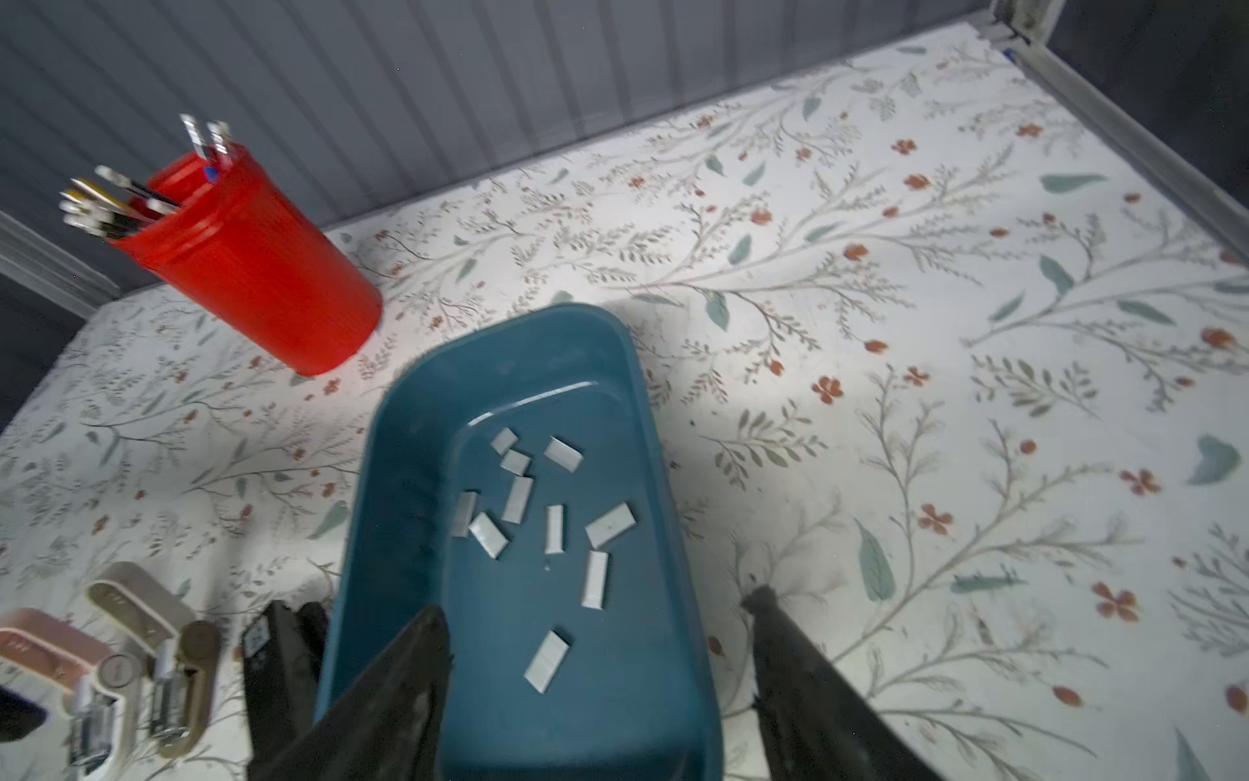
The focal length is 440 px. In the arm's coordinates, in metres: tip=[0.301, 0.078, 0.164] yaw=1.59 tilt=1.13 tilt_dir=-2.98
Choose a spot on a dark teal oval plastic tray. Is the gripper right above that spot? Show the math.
Dark teal oval plastic tray: at (544, 375)
Going straight down, the gripper lands at: (685, 681)
Gap right in the picture ≈ -0.072 m
Gap up in the picture ≈ 0.166 m
Picture right, in the arm's axes = (cos(yaw), sin(yaw)) = (cos(1.59), sin(1.59)) = (-0.019, 1.000)
Picture up, in the arm's axes = (-sin(yaw), cos(yaw)) = (-1.000, -0.019)
Move = gap right × picture right + gap up × picture up = -0.072 × (-0.019, 1.000) + 0.166 × (-1.000, -0.019) = (-0.165, -0.075) m
Target = tip + move = (0.301, 0.078) + (-0.165, -0.075) = (0.136, 0.003) m
Distance to move = √((-0.165)² + (-0.075)²) = 0.181 m
Lined up (within 0.02 m)? 0.181 ≥ 0.02, so no
